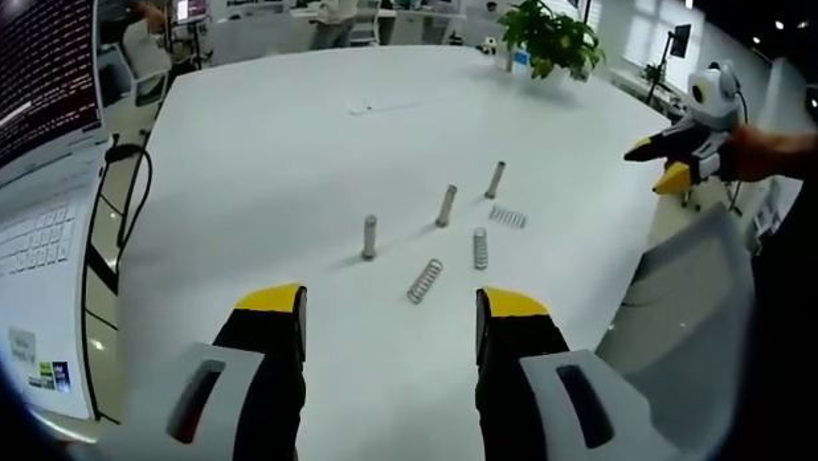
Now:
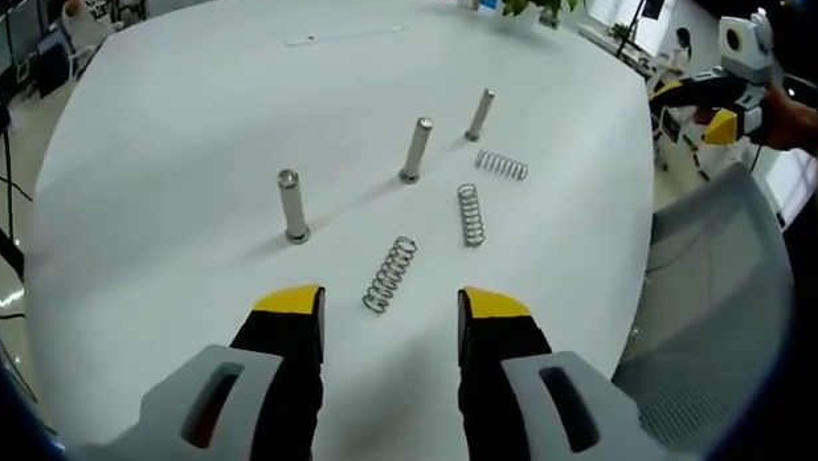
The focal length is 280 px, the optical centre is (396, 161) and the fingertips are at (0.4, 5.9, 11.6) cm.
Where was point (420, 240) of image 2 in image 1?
[445, 262]
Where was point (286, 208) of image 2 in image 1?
[366, 237]
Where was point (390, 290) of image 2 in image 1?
[423, 291]
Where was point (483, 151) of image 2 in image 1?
[496, 206]
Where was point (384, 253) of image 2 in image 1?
[422, 269]
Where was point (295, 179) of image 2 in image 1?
[375, 221]
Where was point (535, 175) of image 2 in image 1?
[533, 223]
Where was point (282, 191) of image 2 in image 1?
[366, 226]
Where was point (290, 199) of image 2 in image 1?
[370, 232]
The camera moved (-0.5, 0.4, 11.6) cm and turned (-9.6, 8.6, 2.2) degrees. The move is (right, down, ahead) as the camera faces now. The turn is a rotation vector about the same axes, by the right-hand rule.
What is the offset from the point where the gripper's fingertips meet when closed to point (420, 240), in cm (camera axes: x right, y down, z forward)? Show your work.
Same point in image 1: (445, 262)
Lens distortion: too large to triangulate
Depth by eye ≈ 19.3 cm
Right of the camera ≈ 1.7 cm
Down from the camera ≈ 5.6 cm
From the fingertips = (right, down, depth) - fingertips = (1.7, 5.6, 19.3) - (0.4, 5.9, 11.6) = (1.3, -0.3, 7.7) cm
Would closing now pinch that exact spot? no
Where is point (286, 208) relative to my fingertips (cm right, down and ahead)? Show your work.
Same point in image 1: (366, 237)
Lens distortion: too large to triangulate
Depth by eye ≈ 15.2 cm
Right of the camera ≈ -6.4 cm
Down from the camera ≈ 2.7 cm
From the fingertips = (right, down, depth) - fingertips = (-6.4, 2.7, 15.2) - (0.4, 5.9, 11.6) = (-6.8, -3.2, 3.6) cm
Would closing now pinch that exact spot? no
